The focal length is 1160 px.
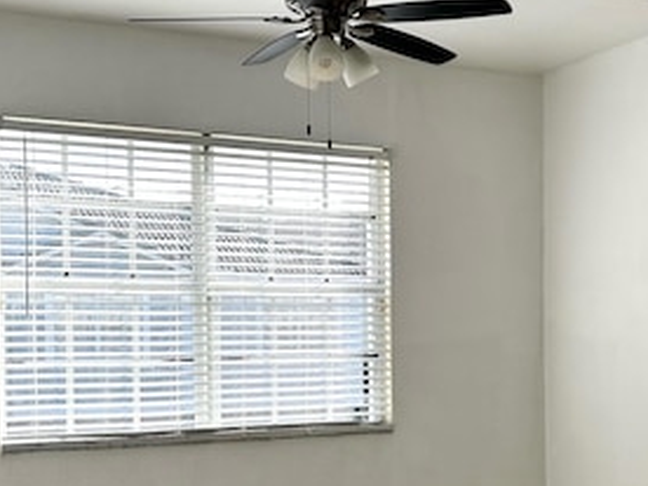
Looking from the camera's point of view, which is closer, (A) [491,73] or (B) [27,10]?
(B) [27,10]

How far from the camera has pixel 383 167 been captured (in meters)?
5.47

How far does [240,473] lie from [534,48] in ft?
7.63

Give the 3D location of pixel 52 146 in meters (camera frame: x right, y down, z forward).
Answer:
(-1.09, -0.38, 4.86)

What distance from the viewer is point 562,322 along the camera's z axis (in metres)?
5.59

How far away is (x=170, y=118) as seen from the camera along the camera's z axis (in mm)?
5069

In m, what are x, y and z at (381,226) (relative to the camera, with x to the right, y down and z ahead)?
(0.27, -0.07, 5.46)

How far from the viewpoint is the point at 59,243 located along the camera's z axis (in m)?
4.83

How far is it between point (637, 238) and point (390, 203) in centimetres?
116

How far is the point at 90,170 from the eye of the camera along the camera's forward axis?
4.91 metres

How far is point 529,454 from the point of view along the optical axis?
18.5ft

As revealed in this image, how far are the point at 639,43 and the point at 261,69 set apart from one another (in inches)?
66.2

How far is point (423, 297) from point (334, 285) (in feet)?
1.51

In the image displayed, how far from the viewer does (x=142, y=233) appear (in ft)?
16.3

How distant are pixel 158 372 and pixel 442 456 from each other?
1.44 meters

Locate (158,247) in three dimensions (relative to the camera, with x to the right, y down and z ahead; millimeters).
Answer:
(-696, 25, 5004)

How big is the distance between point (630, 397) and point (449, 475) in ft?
3.17

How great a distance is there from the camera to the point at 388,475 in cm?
534

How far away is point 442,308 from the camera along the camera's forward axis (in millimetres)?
5532
